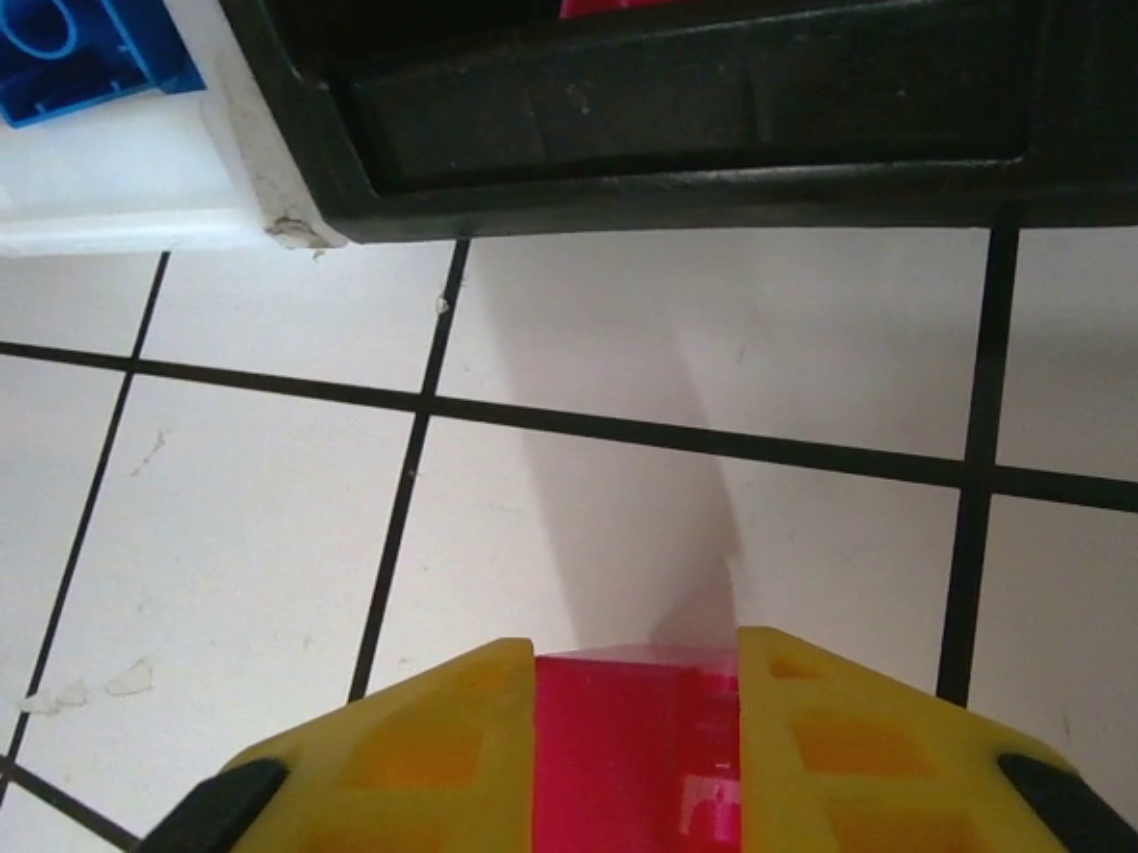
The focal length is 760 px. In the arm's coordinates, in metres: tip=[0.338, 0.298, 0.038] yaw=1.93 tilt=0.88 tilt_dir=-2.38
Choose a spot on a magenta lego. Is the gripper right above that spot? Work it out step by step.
Magenta lego: at (636, 746)
Going straight down, the gripper lands at: (654, 677)
Error right in the image ≈ -0.003 m
Error up in the image ≈ -0.007 m
Image right, in the arm's axes = (cos(yaw), sin(yaw)) = (cos(1.93), sin(1.93)) = (-0.352, 0.936)
Image up, in the arm's axes = (-sin(yaw), cos(yaw)) = (-0.936, -0.352)
Move = error right × image right + error up × image up = -0.003 × (-0.352, 0.936) + (-0.007) × (-0.936, -0.352) = (0.008, 0.000) m
Goal = tip + move = (0.338, 0.298) + (0.008, 0.000) = (0.346, 0.298) m
Distance to move = √(0.008² + 0.000²) = 0.008 m
Lined up (within 0.02 m)? 0.008 < 0.02, so yes
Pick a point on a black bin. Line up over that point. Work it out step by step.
Black bin: at (713, 104)
Going straight down, the gripper lands at: (654, 677)
Error right in the image ≈ 0.020 m
Error up in the image ≈ 0.066 m
Image right, in the arm's axes = (cos(yaw), sin(yaw)) = (cos(1.93), sin(1.93)) = (-0.352, 0.936)
Image up, in the arm's axes = (-sin(yaw), cos(yaw)) = (-0.936, -0.352)
Move = error right × image right + error up × image up = 0.020 × (-0.352, 0.936) + 0.066 × (-0.936, -0.352) = (-0.069, -0.005) m
Goal = tip + move = (0.338, 0.298) + (-0.069, -0.005) = (0.269, 0.293) m
Distance to move = √((-0.069)² + (-0.005)²) = 0.069 m
Already lined up (within 0.02 m)? 0.069 ≥ 0.02, so no
